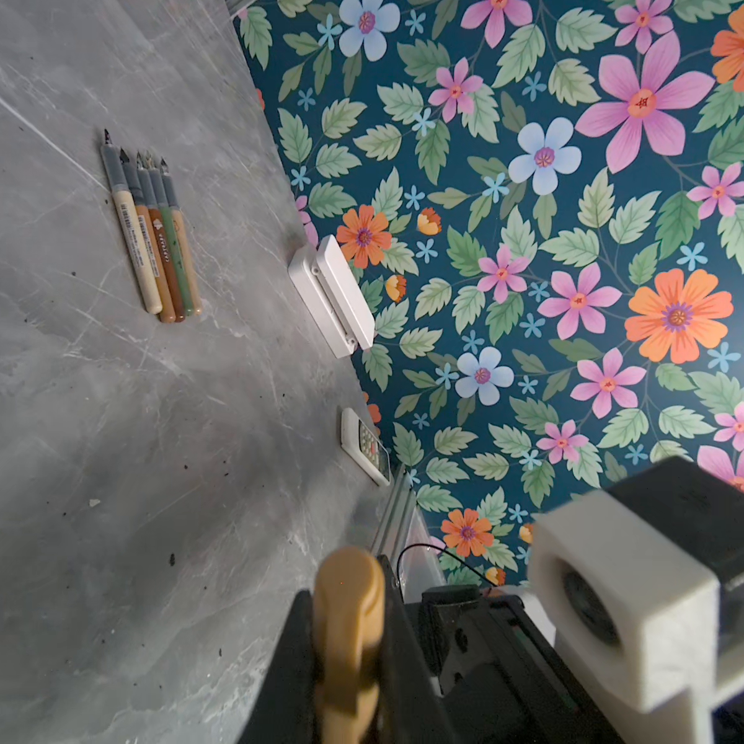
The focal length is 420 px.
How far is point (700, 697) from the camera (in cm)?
9.0
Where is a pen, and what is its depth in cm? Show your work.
Position in the image: (124, 205)
Edge pixels: (103, 130), (154, 313)
Size in pixels = √((154 − 103)² + (313 − 130)²) = 190 px
Physical size ≈ 12.5 cm
Depth = focal length × physical size ÷ size in pixels = 420 × 12.5 ÷ 190 = 27.6 cm
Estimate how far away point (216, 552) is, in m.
0.289
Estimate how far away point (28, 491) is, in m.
0.194
